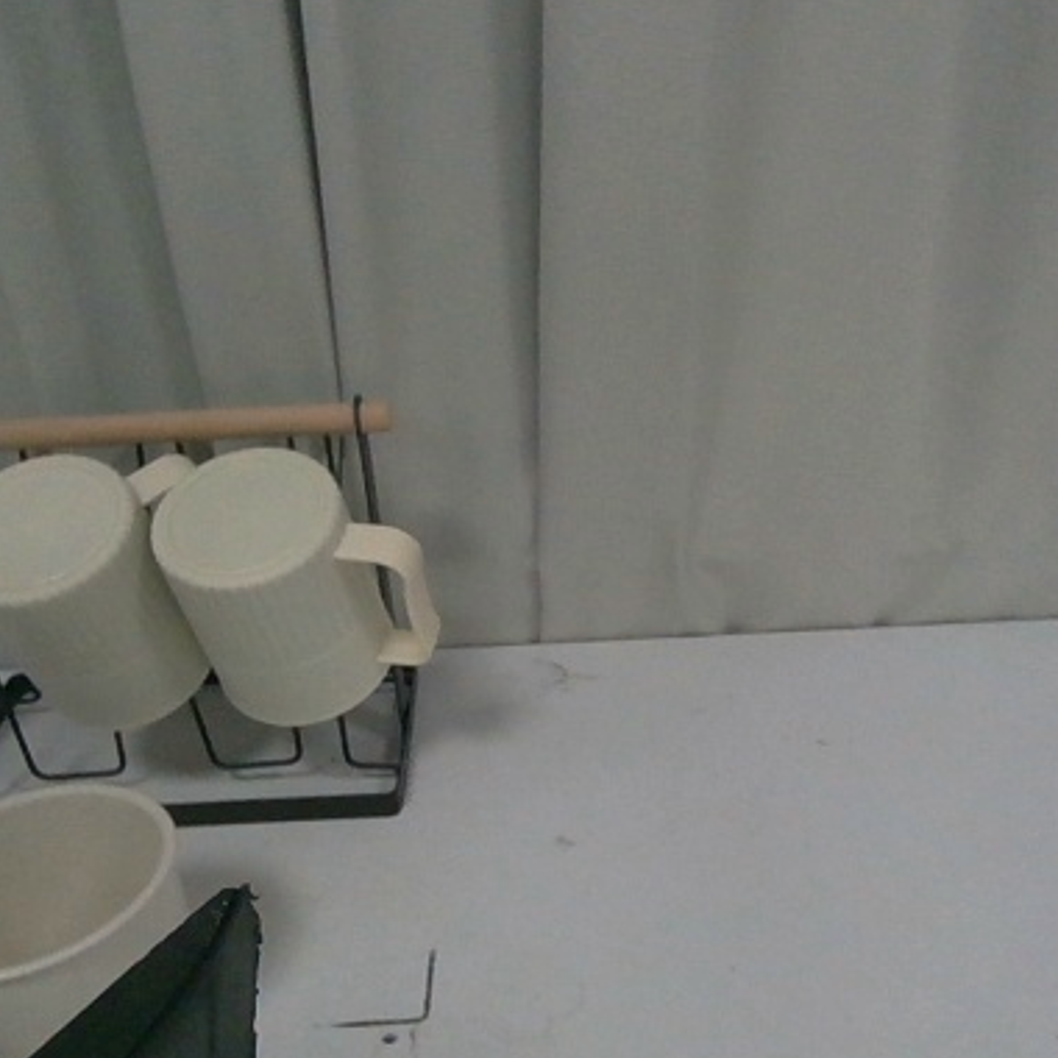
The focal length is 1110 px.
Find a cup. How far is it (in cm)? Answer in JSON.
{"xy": [48, 561], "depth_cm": 41.9}
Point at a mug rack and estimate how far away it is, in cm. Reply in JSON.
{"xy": [271, 786], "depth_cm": 53.6}
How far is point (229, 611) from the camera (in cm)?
42.8
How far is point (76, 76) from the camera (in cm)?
45.8
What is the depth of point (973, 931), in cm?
45.1
